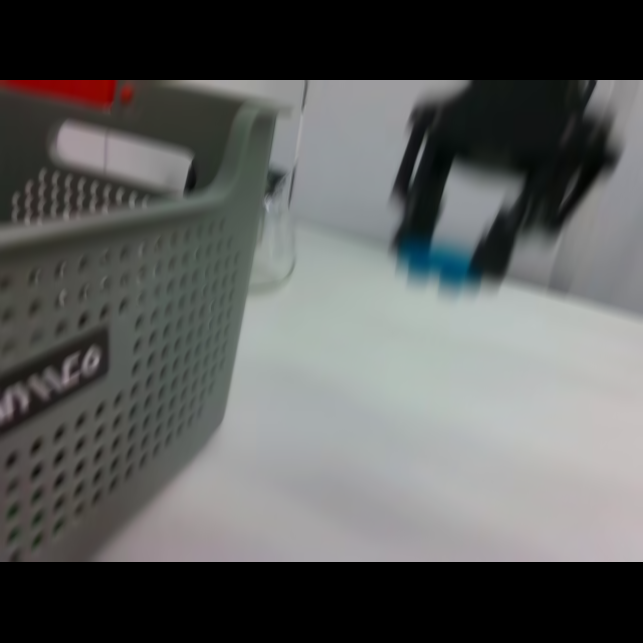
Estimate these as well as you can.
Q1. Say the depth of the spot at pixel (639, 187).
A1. 791 millimeters

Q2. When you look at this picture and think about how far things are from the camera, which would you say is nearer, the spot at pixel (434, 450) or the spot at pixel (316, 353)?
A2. The spot at pixel (434, 450)

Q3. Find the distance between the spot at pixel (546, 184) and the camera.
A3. 281 millimeters

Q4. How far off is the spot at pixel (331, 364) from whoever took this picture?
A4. 486 millimeters

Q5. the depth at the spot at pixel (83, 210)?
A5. 405 millimeters

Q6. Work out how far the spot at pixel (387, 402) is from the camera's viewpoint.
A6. 443 millimeters

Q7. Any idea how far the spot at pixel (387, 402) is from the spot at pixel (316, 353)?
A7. 84 millimeters

